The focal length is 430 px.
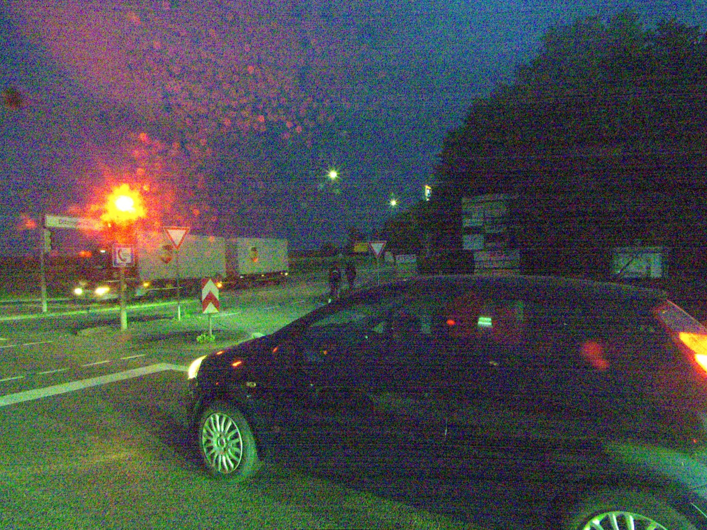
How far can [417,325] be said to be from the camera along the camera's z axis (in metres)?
2.83

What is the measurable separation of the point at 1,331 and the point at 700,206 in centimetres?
2554

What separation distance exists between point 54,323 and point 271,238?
24636 mm

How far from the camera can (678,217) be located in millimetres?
18155

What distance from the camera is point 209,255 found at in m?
30.3

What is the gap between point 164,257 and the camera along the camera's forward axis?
26644 millimetres

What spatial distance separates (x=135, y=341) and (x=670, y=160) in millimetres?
23450

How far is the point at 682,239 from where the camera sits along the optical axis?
19.6m

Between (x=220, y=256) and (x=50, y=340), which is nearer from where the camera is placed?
(x=50, y=340)

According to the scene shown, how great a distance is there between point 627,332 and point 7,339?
12803 millimetres

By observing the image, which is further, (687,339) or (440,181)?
(440,181)

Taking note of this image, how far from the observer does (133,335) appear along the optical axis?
35.2 feet

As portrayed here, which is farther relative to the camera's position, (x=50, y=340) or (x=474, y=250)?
(x=474, y=250)

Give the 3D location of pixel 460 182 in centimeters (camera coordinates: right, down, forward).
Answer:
(702, -524, 2886)

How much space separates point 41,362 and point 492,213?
22.6 m

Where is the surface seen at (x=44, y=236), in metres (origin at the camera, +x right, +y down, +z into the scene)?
(-12.23, -1.07, 16.85)

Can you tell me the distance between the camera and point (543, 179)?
20827 mm

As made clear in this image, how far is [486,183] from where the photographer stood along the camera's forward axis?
88.2ft

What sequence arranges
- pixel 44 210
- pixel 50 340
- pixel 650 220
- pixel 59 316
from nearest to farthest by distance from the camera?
pixel 50 340 → pixel 59 316 → pixel 44 210 → pixel 650 220

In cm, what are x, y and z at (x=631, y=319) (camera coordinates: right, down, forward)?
(127, 24, 201)

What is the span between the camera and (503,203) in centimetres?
2479

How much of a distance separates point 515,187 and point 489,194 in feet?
7.91

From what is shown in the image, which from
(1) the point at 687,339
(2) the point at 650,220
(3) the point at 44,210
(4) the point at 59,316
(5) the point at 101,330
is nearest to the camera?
(1) the point at 687,339
